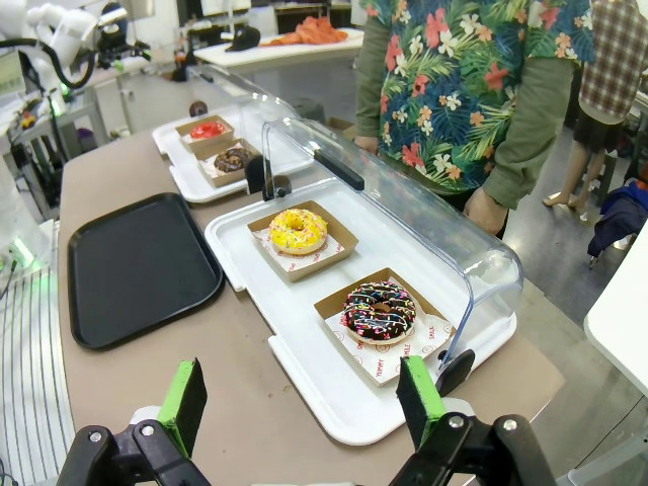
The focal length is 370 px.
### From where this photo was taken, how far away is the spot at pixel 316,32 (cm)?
166

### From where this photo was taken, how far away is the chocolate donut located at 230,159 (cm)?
77

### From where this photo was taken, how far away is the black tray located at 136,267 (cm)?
57

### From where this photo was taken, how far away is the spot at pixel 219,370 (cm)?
44

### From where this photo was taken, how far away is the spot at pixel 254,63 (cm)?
146

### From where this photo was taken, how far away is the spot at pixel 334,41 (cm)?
172

